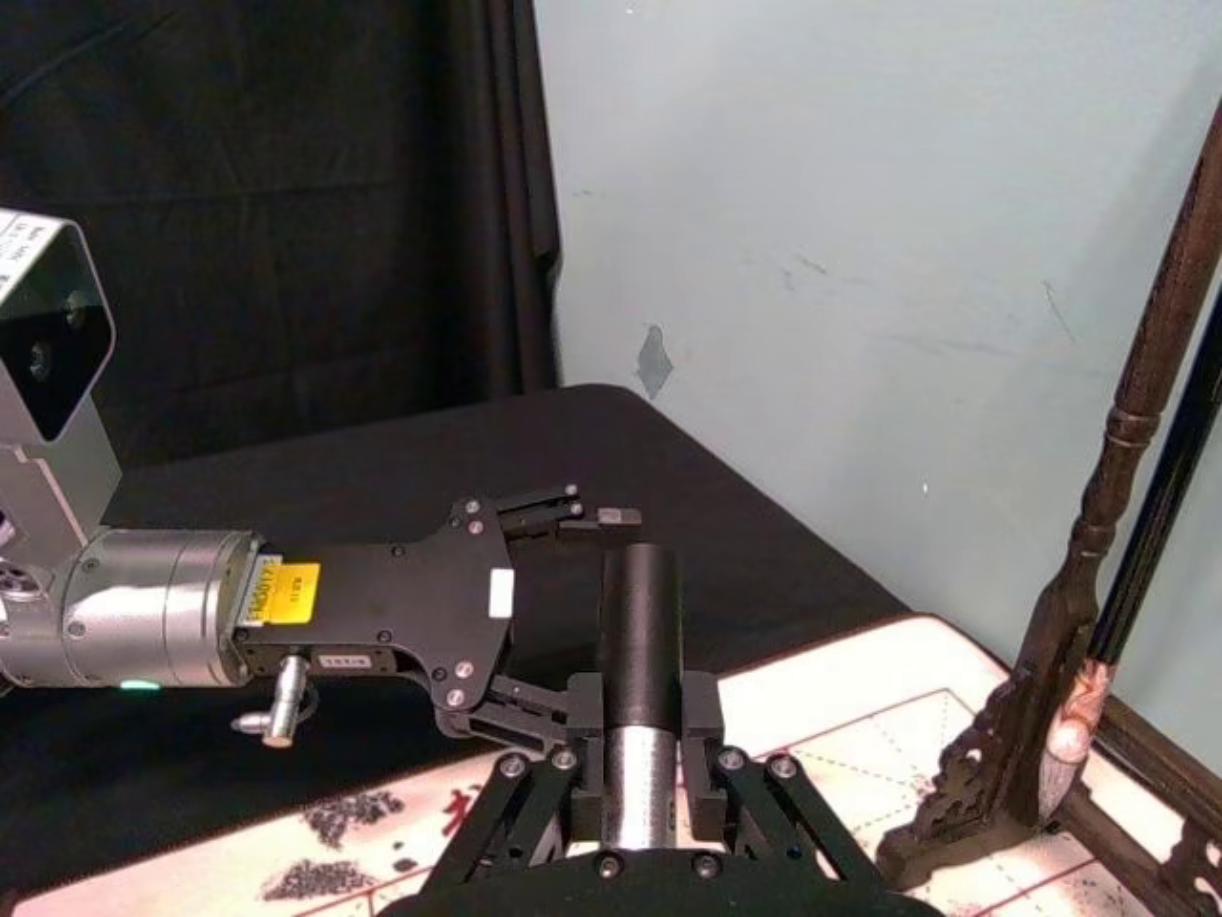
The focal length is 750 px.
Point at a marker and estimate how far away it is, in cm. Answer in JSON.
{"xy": [640, 652], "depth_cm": 16.3}
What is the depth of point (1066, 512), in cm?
35.9
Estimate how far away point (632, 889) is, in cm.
10.6
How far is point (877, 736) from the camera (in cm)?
37.1
